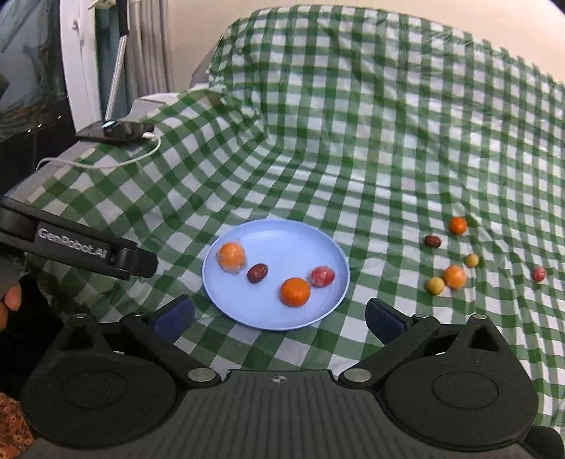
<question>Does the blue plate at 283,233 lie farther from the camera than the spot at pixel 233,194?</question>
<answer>No.</answer>
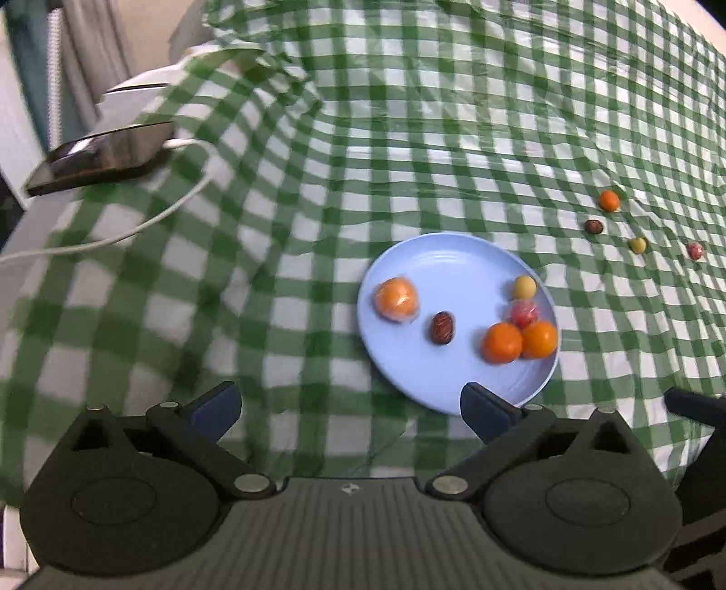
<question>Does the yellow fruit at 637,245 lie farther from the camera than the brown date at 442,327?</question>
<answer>Yes.</answer>
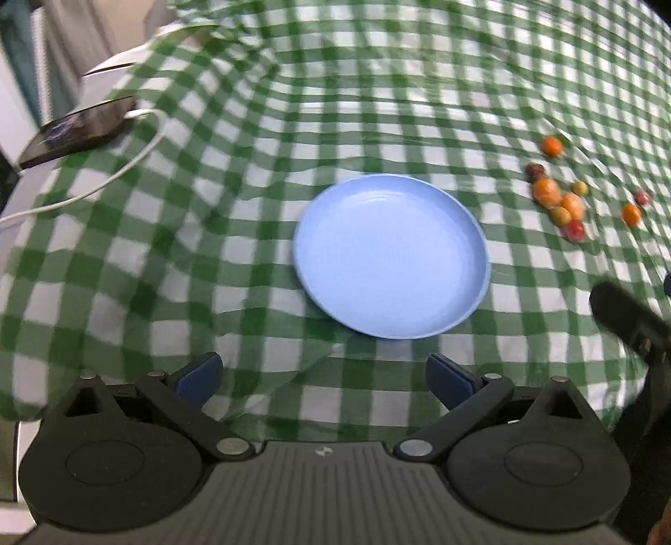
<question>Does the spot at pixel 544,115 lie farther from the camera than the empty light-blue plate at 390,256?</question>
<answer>Yes.</answer>
